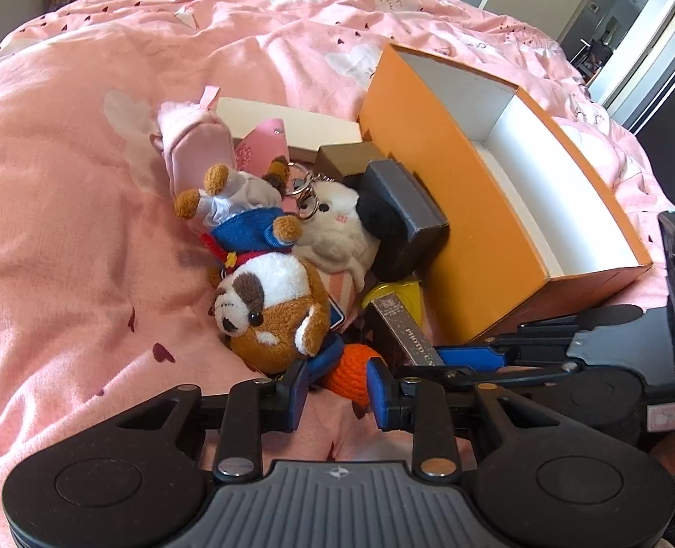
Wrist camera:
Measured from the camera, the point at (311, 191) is 0.233 metres away.
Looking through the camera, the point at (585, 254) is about 0.318 metres away.
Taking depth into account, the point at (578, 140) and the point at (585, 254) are 0.205 metres apart.
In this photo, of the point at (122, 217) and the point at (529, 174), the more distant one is the point at (529, 174).
